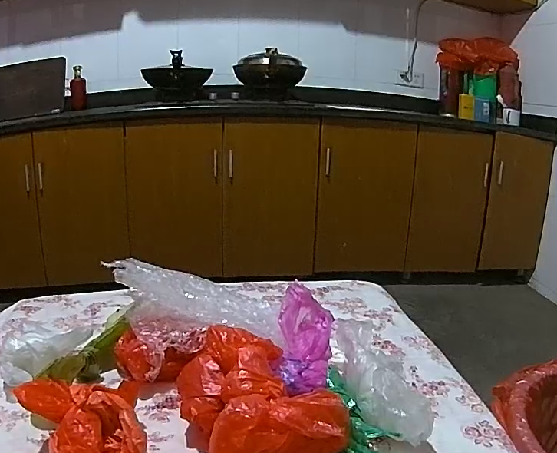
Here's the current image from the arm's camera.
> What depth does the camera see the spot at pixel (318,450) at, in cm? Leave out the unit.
31.3
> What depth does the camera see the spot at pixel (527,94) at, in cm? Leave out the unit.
220.1
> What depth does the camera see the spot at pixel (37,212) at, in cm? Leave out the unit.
173.6
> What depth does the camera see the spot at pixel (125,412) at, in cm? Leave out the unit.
31.6
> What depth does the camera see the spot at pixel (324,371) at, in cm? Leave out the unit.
39.8
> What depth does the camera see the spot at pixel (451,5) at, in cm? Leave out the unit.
233.0
